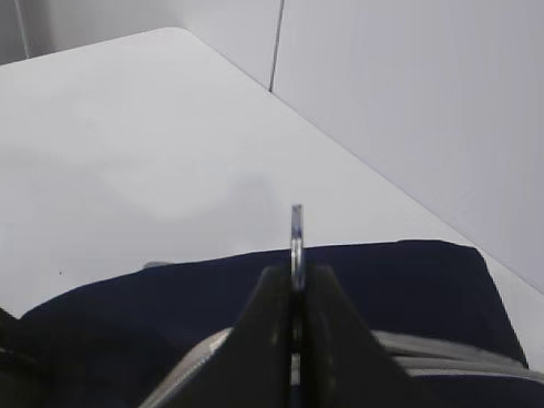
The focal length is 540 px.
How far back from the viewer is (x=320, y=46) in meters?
0.582

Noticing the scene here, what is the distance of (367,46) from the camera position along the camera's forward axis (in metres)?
0.534

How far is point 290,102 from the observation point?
26.05 inches

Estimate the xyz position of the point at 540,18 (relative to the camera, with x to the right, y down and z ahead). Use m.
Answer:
(0.205, -0.142, 0.404)

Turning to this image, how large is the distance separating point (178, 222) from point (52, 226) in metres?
0.111

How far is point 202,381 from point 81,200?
19.45 inches

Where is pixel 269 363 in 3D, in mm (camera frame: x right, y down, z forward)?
(0, 23, 81)

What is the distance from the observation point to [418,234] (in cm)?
55.3

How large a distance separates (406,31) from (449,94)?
7.1cm

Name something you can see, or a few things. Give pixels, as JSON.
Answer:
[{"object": "zipper ring", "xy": [298, 235]}]

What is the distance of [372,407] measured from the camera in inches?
2.69

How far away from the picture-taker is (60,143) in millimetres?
596

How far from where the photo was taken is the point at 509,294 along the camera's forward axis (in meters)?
0.506

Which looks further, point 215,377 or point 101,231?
point 101,231

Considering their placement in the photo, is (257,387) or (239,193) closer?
(257,387)

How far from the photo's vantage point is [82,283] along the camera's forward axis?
467 millimetres

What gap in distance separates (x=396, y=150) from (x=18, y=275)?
37.2 cm
